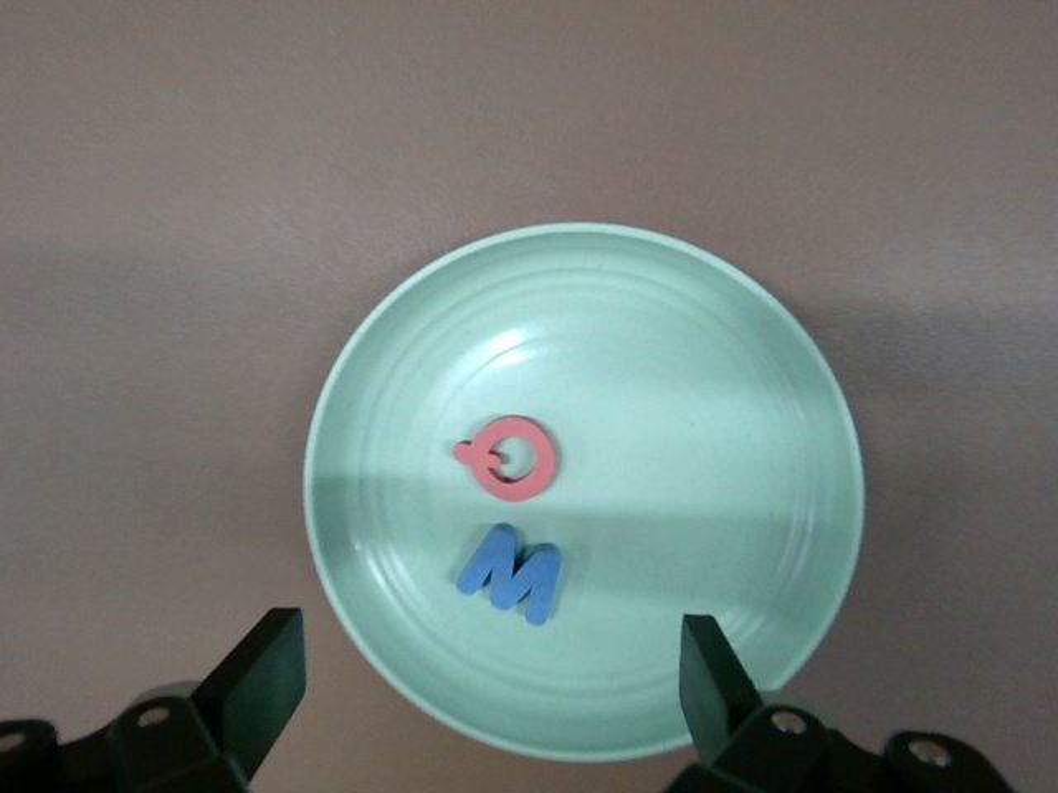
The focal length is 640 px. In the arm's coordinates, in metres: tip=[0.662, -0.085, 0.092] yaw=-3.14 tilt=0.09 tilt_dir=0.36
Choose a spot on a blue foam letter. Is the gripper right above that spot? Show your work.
Blue foam letter: pixel (534, 582)
Where the gripper would land: (526, 533)
Gap right in the image ≈ 0.004 m
Gap up in the image ≈ -0.018 m
Image right, in the arm's axes = (cos(yaw), sin(yaw)) = (cos(-3.14), sin(-3.14)) = (-1.000, -0.002)
Image up, in the arm's axes = (-sin(yaw), cos(yaw)) = (0.002, -1.000)
Move = gap right × image right + gap up × image up = 0.004 × (-1.000, -0.002) + (-0.018) × (0.002, -1.000) = (-0.004, 0.018) m
New position = tip + move = (0.662, -0.085) + (-0.004, 0.018) = (0.658, -0.067) m
Distance to move = √((-0.004)² + 0.018²) = 0.018 m
Lined up (within 0.02 m)? 0.018 < 0.02, so yes
